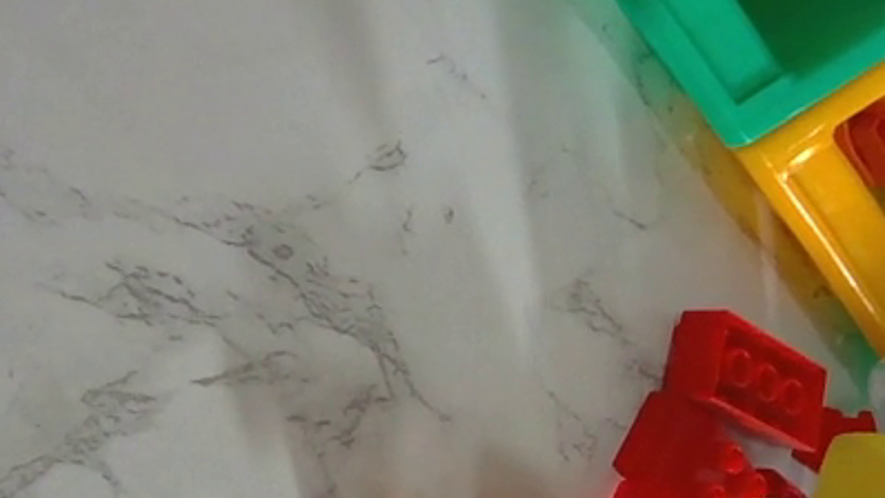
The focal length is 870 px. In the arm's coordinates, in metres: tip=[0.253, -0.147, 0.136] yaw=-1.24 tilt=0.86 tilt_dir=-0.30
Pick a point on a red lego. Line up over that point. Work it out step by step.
Red lego: pixel (728, 365)
Where the gripper would land: (62, 392)
Error right in the image: about 0.215 m
Error up in the image: about 0.004 m
Image right, in the arm's axes = (cos(yaw), sin(yaw)) = (cos(-1.24), sin(-1.24)) = (0.325, -0.946)
Image up, in the arm's axes = (-sin(yaw), cos(yaw)) = (0.946, 0.325)
Move = error right * image right + error up * image up = 0.215 * (0.325, -0.946) + 0.004 * (0.946, 0.325) = (0.074, -0.202) m
Target = tip + move = (0.253, -0.147) + (0.074, -0.202) = (0.327, -0.349) m
Length of the move = sqrt(0.074^2 + (-0.202)^2) = 0.215 m
Lined up before moving (within 0.02 m)? 0.215 >= 0.02, so no
